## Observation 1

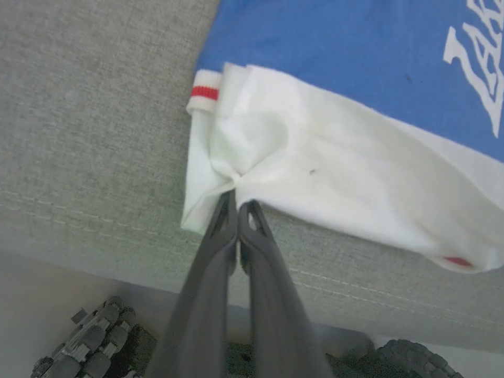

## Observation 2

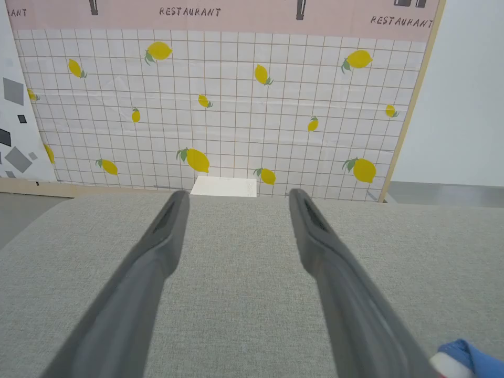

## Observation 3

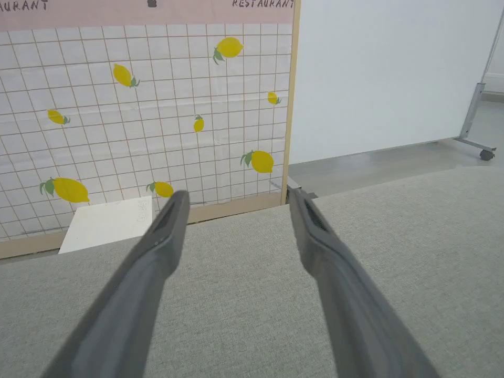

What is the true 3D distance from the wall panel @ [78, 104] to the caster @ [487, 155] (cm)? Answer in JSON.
{"result_cm": 182.7}
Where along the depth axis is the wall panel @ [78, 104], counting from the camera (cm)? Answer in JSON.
{"result_cm": 61.0}
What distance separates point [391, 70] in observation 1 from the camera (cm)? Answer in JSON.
{"result_cm": 15.0}
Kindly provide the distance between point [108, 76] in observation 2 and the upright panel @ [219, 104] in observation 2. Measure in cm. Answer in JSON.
{"result_cm": 37.5}
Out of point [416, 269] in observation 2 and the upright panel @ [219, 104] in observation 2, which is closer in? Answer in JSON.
{"result": "point [416, 269] in observation 2"}
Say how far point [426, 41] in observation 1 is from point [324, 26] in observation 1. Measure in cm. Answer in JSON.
{"result_cm": 7.1}
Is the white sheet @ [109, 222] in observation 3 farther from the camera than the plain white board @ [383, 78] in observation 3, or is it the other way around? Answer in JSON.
{"result": "plain white board"}
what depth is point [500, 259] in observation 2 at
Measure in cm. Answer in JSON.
{"result_cm": 32.8}
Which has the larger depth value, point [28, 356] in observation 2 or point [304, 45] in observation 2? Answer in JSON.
{"result": "point [304, 45] in observation 2"}
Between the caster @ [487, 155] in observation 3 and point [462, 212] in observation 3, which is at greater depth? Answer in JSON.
{"result": "caster @ [487, 155] in observation 3"}
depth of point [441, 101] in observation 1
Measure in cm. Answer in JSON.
{"result_cm": 16.2}
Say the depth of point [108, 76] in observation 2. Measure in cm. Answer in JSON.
{"result_cm": 77.7}
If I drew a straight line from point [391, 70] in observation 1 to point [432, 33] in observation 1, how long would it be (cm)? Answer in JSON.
{"result_cm": 4.4}
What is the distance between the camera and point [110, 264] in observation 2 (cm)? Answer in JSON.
{"result_cm": 28.4}
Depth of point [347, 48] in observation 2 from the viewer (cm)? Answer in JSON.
{"result_cm": 75.7}
